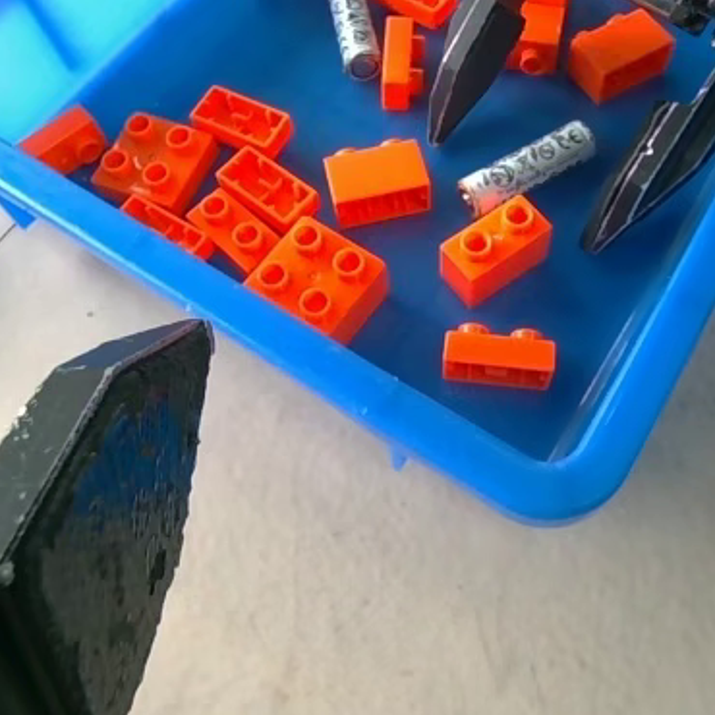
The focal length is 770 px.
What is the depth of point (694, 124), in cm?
19.9
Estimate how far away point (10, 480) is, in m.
0.062
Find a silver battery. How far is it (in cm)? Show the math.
Pixel: (540, 161)
Opposite edges: (466, 200), (592, 133)
Apparent span = √((592 − 466)² + (200 − 133)²) = 143 px
True span ≈ 4.5 cm
Depth = focal length × true span ÷ apparent span = 770 × 4.5 ÷ 143 = 24.2 cm
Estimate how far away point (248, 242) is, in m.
0.227
